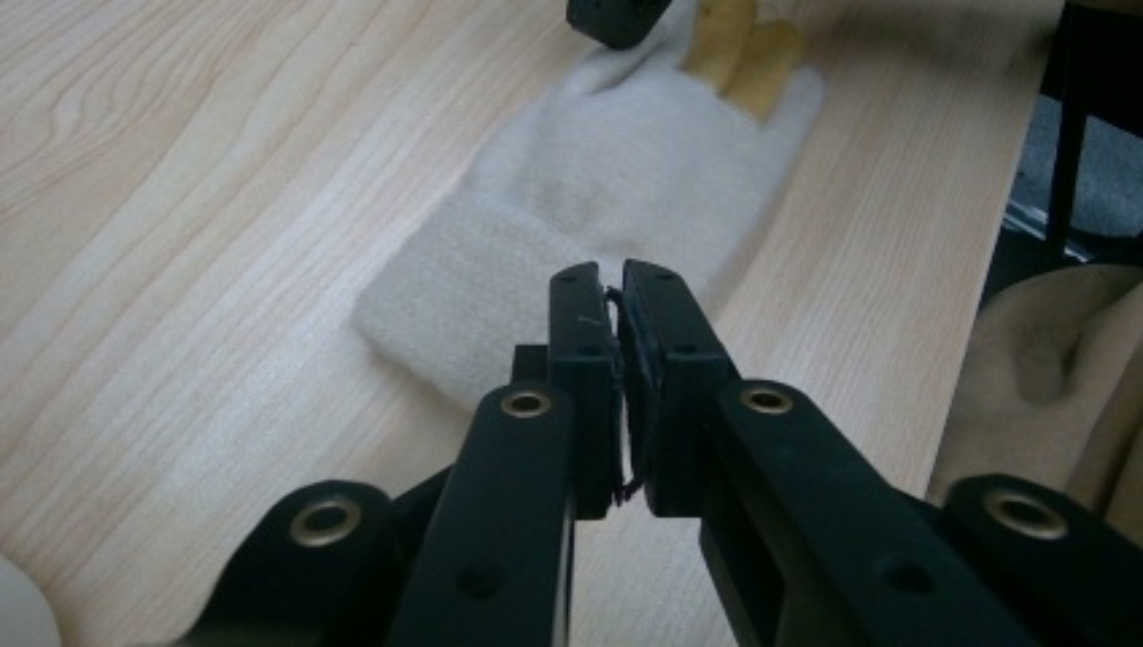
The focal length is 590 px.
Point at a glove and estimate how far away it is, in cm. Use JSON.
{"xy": [632, 168], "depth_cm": 17.2}
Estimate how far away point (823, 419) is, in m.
0.071
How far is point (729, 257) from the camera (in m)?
0.183
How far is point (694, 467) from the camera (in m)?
0.084
